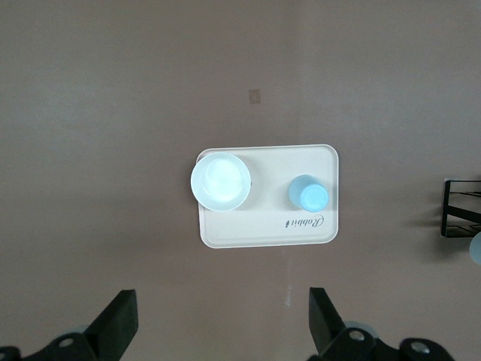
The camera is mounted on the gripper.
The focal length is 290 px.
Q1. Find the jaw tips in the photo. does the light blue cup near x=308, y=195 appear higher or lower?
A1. In the photo, the light blue cup near x=308, y=195 appears higher than the jaw tips.

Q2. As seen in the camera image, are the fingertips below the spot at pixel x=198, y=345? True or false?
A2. False.

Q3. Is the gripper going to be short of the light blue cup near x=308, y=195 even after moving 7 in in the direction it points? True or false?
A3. True.

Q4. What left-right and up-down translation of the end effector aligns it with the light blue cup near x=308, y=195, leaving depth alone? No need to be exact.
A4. I'd say 5 in right and 0 in up.

